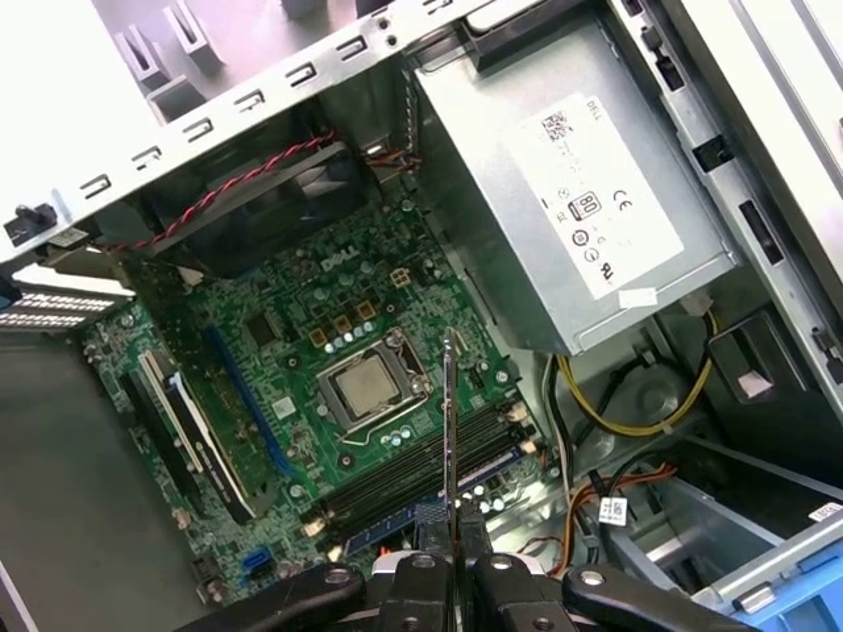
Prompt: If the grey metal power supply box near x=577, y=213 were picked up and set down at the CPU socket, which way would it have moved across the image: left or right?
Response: Left.

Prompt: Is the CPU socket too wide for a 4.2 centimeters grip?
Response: Yes.

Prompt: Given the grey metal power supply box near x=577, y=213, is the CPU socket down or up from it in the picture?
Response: Down.

